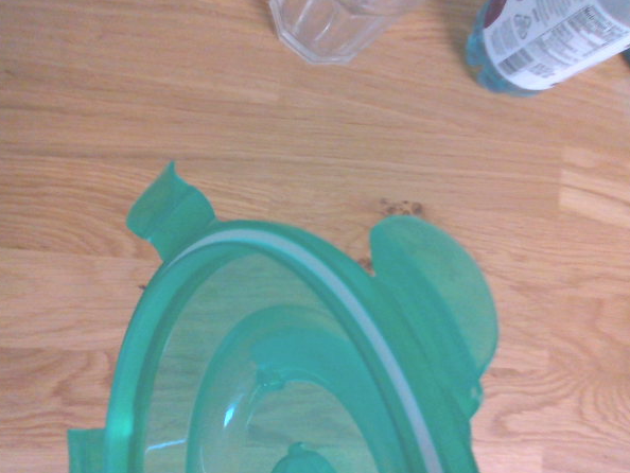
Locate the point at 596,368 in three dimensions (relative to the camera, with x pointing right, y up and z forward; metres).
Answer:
(0.187, -0.088, 0.433)

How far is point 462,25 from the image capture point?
42.1 cm

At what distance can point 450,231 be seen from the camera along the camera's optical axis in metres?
0.410

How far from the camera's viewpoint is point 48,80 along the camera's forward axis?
0.350 meters

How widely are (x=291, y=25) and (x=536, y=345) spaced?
0.254 meters

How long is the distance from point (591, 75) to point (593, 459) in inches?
10.15

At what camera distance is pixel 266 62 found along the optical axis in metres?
0.384

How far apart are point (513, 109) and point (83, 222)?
27.8 cm

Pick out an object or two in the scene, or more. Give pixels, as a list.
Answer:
- lid (286, 380)

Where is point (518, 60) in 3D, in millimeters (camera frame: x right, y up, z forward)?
(116, 101, 373)

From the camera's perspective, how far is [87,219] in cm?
34.9

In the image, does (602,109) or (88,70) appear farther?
(602,109)

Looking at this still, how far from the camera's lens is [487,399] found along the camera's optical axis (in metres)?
0.410

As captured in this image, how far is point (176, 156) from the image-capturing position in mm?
365

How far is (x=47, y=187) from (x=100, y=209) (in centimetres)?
2.9

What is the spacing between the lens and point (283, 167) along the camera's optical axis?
0.381 meters
